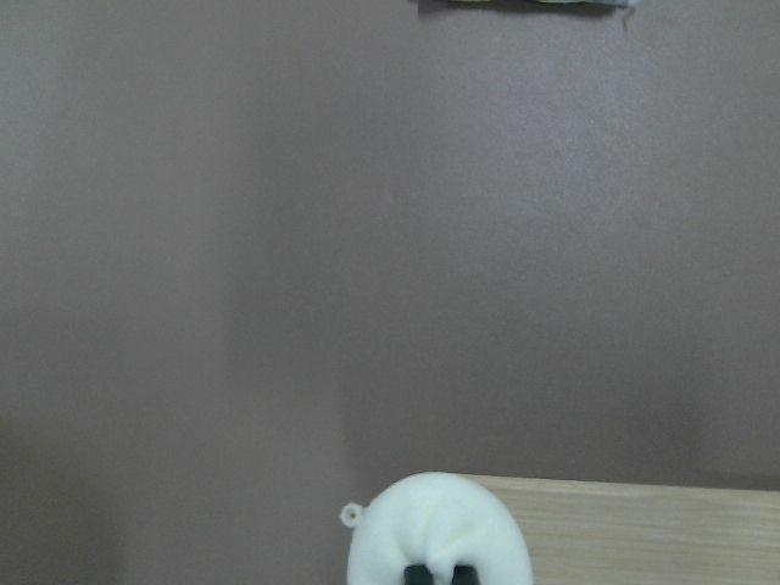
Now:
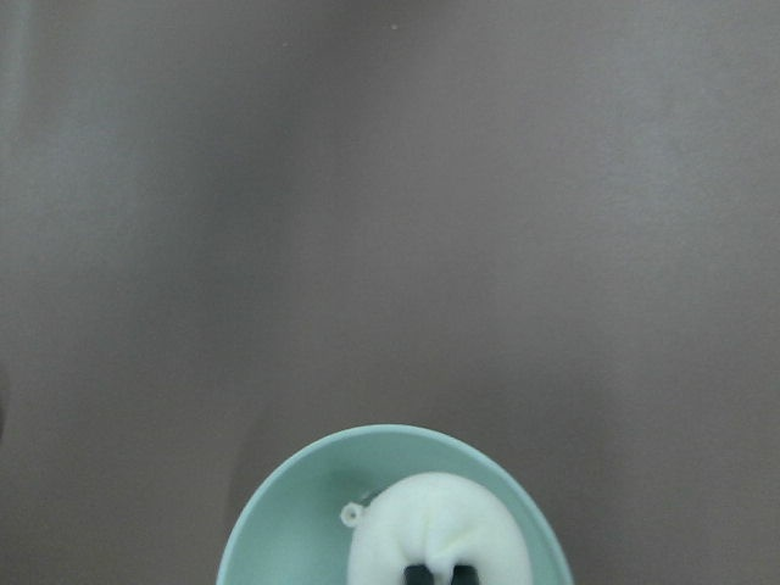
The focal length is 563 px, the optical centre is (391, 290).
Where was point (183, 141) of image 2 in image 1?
out of view
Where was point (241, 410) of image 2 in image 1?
out of view
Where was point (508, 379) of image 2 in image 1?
[25, 308]
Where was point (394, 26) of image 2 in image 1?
out of view
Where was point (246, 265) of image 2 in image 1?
out of view
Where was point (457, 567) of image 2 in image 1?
moved
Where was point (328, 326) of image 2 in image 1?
out of view
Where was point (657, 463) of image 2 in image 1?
[124, 381]
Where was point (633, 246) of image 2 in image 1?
[147, 190]
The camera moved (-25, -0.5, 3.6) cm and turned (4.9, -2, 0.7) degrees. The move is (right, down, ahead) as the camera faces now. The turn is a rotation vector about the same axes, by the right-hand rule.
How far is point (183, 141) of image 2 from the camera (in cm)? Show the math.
In image 1: out of view, so can't triangulate
Estimated depth ~ 36.0 cm
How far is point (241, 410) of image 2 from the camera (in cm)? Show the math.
In image 1: out of view, so can't triangulate
Estimated depth ~ 30.0 cm
